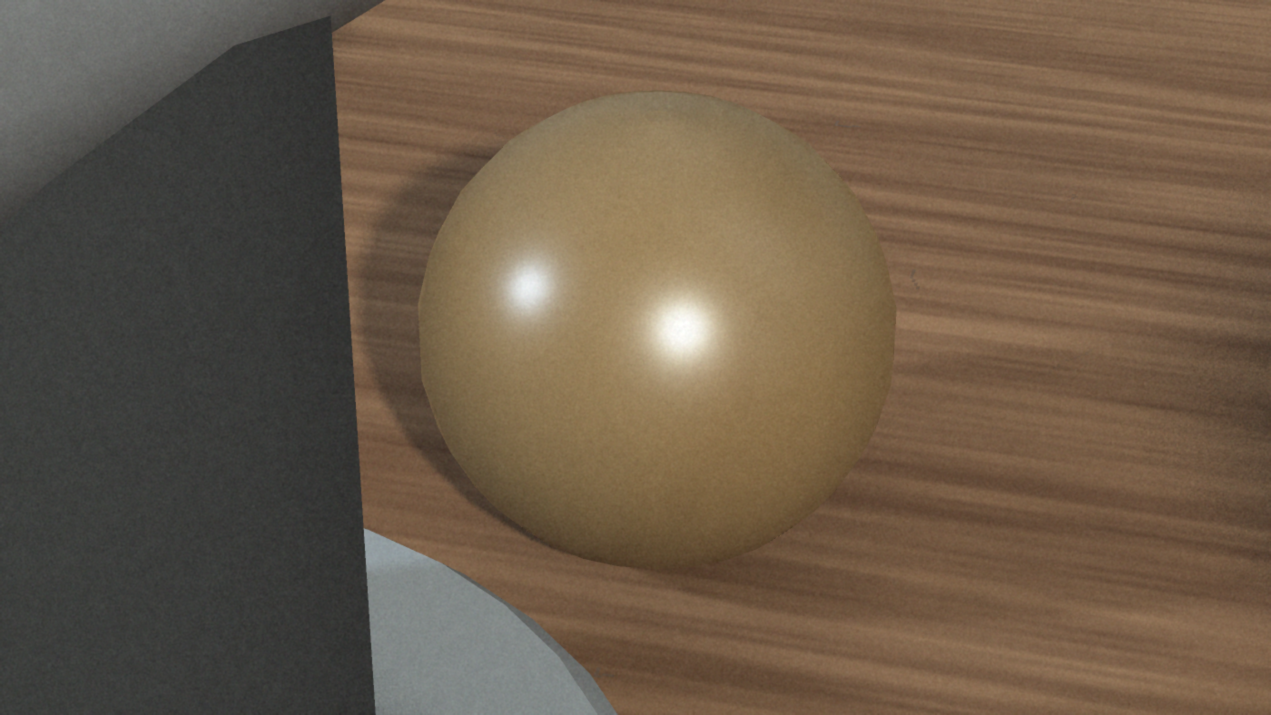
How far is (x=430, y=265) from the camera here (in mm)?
375

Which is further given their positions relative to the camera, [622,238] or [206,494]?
[622,238]

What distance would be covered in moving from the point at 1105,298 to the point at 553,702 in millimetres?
176

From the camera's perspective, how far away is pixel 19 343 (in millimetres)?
215

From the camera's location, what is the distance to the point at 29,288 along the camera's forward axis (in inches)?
8.39

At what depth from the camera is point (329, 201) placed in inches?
9.57

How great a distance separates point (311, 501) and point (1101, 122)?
0.954 ft

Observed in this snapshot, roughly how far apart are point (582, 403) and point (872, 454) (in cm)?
7.7

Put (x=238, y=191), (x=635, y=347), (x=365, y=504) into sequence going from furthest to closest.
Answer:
(x=365, y=504) → (x=635, y=347) → (x=238, y=191)

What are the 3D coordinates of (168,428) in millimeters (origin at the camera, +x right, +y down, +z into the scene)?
(-39, 6, 229)

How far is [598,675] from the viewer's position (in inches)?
14.64

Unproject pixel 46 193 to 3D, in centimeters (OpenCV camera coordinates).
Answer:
(-4.5, -1.3, 21.0)

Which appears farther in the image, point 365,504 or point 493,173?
point 365,504

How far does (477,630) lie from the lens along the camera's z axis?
1.061 feet

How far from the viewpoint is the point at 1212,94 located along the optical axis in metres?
0.521

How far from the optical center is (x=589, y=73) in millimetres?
529

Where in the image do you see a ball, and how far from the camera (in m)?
(656, 329), 0.350 m

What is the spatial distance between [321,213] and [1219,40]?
1.101 feet
